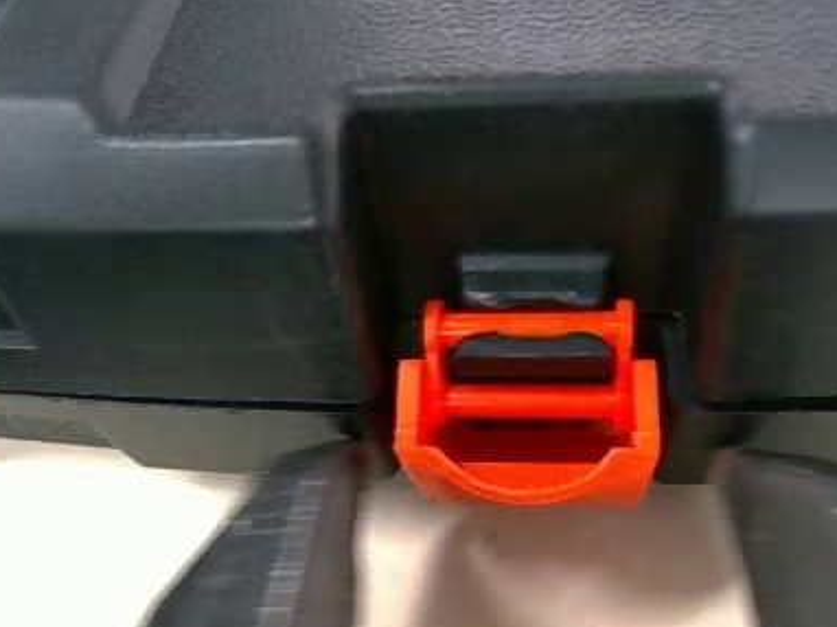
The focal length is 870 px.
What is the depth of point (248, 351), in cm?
8.6
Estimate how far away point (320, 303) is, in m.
0.08
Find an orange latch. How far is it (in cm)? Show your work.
Pixel: (520, 395)
Opposite edges: (395, 403), (660, 403)
Size in pixels = 660 - 395 = 265 px
Real size ~ 2.7 cm
Depth = focal length * real size / size in pixels = 870 * 2.7 / 265 = 8.9 cm
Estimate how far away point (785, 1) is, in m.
0.08
